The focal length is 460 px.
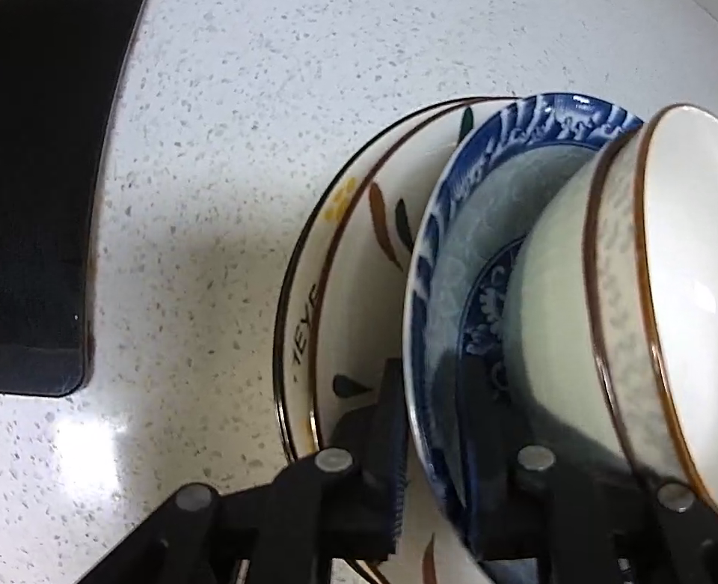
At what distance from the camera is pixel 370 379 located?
0.12 m

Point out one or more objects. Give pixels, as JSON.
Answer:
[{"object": "blue-patterned bowl", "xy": [461, 224]}]

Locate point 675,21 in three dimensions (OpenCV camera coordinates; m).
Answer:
(0.348, -0.304, 0.358)

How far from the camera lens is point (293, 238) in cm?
16.3

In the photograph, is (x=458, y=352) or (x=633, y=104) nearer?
(x=458, y=352)

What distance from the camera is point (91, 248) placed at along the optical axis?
0.14m

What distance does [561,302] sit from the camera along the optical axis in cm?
8.2

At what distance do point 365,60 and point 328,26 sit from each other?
0.081 feet

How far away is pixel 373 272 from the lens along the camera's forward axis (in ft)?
0.40

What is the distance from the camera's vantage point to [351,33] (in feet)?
0.62

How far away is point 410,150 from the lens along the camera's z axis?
0.13m

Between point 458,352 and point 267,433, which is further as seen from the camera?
point 267,433

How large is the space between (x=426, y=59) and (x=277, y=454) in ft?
0.61

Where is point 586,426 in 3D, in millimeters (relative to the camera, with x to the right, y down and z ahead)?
(41, 26, 75)

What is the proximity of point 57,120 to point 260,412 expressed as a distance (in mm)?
127

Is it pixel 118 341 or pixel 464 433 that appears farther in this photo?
pixel 118 341

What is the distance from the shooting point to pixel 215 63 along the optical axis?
0.16 meters

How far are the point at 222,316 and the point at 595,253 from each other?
0.383 feet
